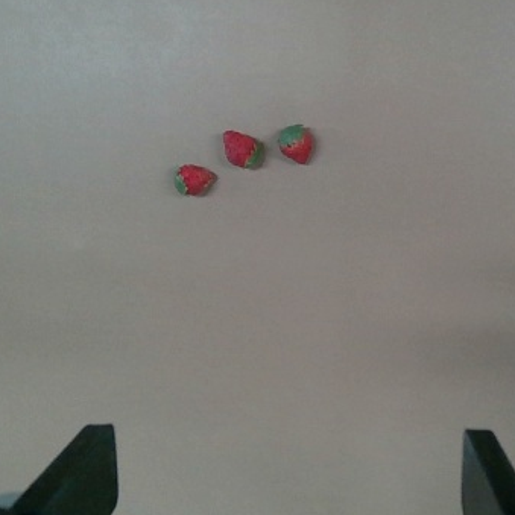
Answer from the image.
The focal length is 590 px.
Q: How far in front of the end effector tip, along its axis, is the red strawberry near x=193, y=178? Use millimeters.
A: 425 millimetres.
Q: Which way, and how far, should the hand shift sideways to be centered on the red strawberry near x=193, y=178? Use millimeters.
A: Left by 123 millimetres.
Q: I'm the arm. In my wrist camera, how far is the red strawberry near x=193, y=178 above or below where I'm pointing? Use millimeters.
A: Up by 58 millimetres.
